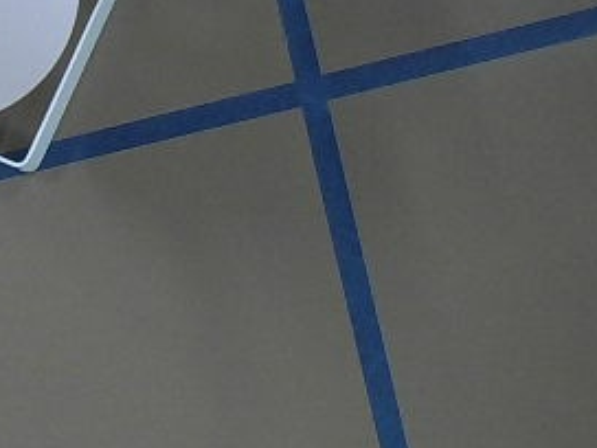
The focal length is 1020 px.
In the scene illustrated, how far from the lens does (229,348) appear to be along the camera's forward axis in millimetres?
380

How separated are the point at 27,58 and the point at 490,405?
0.672 ft

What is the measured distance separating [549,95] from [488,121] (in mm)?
24

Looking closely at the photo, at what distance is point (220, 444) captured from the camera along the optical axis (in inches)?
14.82

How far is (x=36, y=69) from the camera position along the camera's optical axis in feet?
0.976

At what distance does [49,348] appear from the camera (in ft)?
1.251

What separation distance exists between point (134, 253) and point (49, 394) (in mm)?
63

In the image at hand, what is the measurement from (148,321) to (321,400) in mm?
71

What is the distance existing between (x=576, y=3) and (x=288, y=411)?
0.184 metres

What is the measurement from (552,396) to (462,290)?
50 mm

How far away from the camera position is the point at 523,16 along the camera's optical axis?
389 mm

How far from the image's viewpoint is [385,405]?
14.84 inches

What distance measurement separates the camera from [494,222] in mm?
382

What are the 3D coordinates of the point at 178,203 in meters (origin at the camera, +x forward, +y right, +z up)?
(0.386, -0.045, 0.008)

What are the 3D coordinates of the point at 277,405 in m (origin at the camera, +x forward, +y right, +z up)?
(0.378, -0.008, -0.067)

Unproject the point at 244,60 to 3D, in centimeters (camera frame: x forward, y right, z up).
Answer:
(39.0, -2.1, 6.2)

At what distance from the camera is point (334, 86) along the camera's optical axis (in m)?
0.389

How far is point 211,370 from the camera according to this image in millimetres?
379
